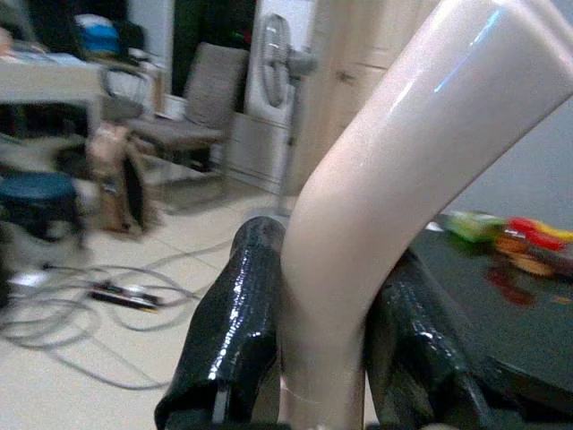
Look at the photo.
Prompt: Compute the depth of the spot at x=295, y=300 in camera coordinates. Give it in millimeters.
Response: Its depth is about 70 mm.

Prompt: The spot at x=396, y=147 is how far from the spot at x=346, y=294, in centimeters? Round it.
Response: They're about 3 cm apart.

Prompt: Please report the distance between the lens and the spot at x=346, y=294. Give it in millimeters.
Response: Somewhere near 67 mm.

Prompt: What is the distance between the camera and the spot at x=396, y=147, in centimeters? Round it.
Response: Approximately 6 cm.

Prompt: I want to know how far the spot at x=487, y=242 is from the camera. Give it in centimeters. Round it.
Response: The depth is 106 cm.

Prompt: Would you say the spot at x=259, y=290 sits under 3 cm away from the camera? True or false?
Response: False.

